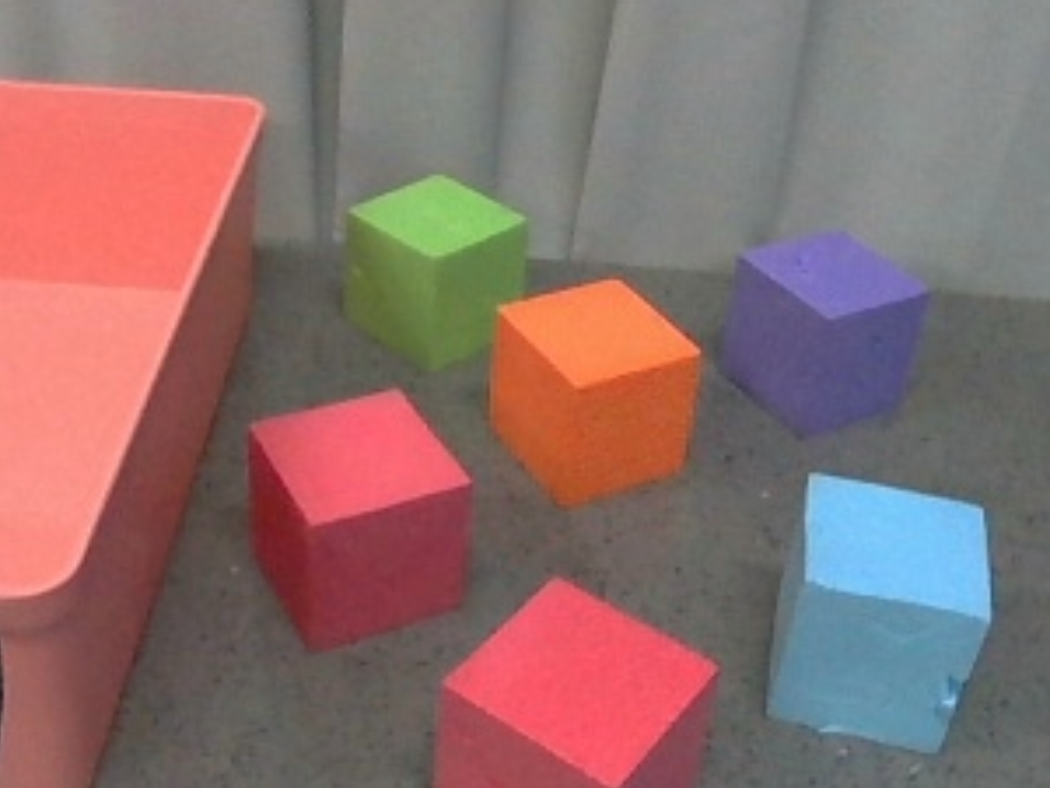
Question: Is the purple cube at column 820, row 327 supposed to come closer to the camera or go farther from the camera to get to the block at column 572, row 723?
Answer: Closer

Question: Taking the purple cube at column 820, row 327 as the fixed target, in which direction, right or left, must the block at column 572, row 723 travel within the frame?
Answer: Right

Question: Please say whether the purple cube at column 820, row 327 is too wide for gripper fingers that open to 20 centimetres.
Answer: No

